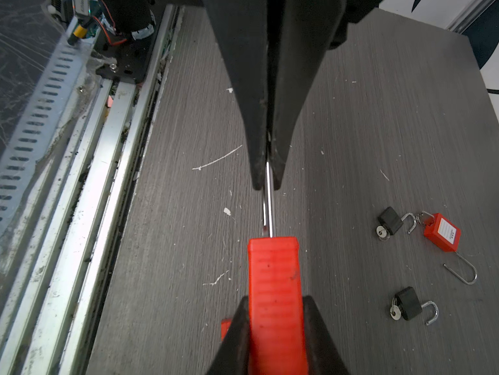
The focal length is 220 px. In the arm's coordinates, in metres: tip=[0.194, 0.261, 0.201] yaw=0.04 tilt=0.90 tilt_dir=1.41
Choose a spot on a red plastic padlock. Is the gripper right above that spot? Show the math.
Red plastic padlock: pixel (441, 232)
Spot straight below the gripper: (274, 306)
Offset right in the image ≈ 0.310 m
Offset up in the image ≈ 0.075 m
Image right, in the arm's axes = (cos(yaw), sin(yaw)) = (cos(0.04), sin(0.04)) = (0.999, 0.040)
Image up, in the arm's axes = (-sin(yaw), cos(yaw)) = (-0.040, 0.999)
Move = offset right · image right + offset up · image up = 0.310 · (0.999, 0.040) + 0.075 · (-0.040, 0.999) = (0.307, 0.087) m
Target = tip + move = (0.194, 0.261) + (0.307, 0.087) = (0.501, 0.348) m
Length of the move = √(0.307² + 0.087²) = 0.319 m
Lined up (within 0.02 m)? 0.319 ≥ 0.02, so no
